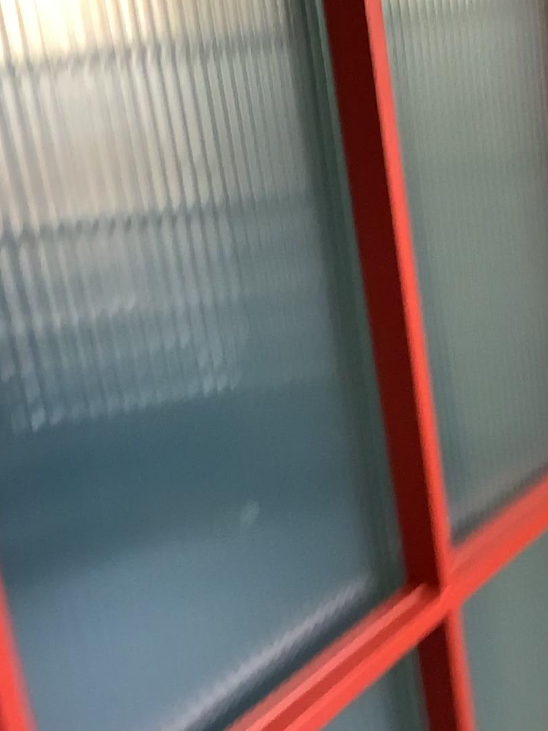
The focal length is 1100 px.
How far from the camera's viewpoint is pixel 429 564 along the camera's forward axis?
855 millimetres

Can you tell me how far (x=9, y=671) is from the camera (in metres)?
0.55

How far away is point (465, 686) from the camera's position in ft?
3.01

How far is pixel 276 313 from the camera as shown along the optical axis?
79 cm

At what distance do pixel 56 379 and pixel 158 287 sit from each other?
0.33 feet

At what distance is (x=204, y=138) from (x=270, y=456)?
0.22 meters

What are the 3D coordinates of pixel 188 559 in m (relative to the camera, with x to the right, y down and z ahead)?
(-0.05, 0.12, 0.72)

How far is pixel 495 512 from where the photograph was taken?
1.00 meters

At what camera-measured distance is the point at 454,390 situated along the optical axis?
1327 millimetres

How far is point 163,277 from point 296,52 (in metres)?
0.21

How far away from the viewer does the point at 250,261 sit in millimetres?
767

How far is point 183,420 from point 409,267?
0.75 ft

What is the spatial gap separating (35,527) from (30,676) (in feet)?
0.27

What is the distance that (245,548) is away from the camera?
0.76 m

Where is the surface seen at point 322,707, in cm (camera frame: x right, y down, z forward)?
(3, 23, 75)

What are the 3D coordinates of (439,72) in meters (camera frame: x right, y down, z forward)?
(0.21, -0.37, 1.37)

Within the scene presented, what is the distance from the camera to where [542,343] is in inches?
54.4
